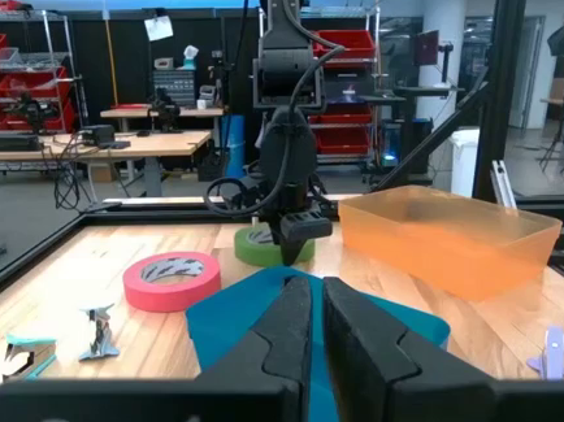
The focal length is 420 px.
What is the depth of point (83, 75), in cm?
432.1
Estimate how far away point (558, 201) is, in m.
0.793
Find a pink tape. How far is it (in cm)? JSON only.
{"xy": [153, 297], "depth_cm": 47.0}
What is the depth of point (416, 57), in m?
3.641
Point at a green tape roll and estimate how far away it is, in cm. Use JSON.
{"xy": [255, 248], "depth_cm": 58.5}
